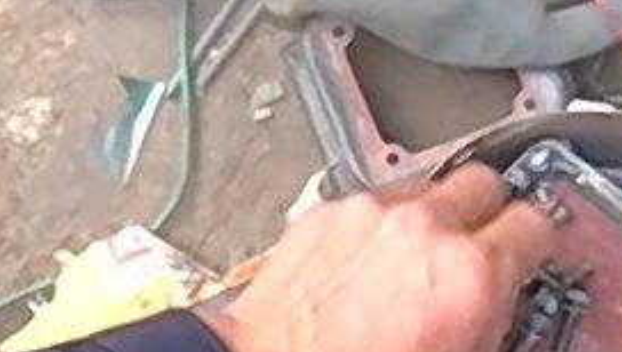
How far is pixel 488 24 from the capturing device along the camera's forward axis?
60.2 centimetres

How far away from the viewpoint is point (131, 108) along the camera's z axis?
2.212ft

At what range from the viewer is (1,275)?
2.223ft

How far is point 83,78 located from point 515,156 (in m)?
0.232

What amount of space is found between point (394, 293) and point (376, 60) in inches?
9.64

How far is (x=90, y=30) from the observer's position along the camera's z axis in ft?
2.273

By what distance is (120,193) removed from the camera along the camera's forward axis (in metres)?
0.665

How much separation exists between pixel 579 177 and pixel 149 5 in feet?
0.811

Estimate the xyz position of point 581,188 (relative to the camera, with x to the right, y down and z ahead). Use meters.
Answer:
(0.118, 0.005, 0.575)

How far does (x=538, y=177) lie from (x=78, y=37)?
255 millimetres

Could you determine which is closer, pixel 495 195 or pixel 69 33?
pixel 495 195

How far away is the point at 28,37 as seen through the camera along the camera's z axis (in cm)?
69.1

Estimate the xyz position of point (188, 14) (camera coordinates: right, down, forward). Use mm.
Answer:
(-62, -82, 686)

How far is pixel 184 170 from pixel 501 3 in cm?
17.9

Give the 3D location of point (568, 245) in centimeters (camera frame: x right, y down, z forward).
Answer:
(11.2, 3.0, 57.7)

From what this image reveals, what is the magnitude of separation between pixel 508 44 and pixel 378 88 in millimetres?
90

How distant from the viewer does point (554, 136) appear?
0.575m

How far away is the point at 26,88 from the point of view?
68.5 cm

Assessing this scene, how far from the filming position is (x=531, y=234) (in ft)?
1.600
